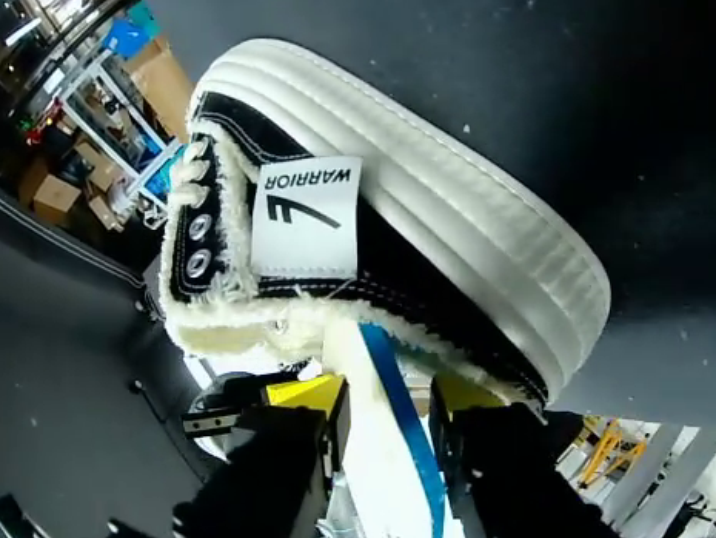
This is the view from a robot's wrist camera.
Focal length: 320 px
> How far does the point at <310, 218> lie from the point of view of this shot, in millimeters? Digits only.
93
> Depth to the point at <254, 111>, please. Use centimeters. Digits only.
11.4
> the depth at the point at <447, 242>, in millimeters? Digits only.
82
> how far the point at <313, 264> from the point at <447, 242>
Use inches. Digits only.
1.5
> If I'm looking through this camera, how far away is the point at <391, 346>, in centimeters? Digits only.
9.7
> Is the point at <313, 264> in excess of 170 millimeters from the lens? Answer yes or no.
no
